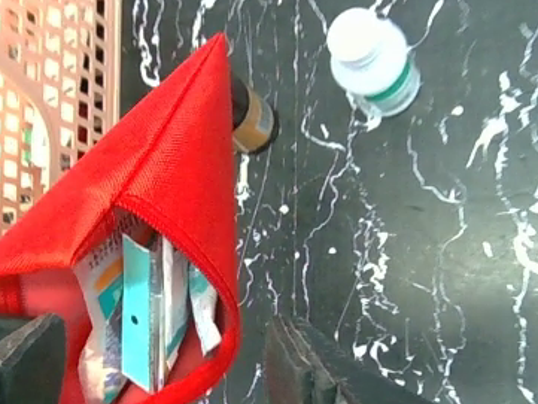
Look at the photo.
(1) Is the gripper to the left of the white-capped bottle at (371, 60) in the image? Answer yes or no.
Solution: Yes.
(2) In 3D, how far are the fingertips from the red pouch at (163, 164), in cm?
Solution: 8
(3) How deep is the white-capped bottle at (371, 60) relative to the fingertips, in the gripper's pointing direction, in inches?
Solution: 9
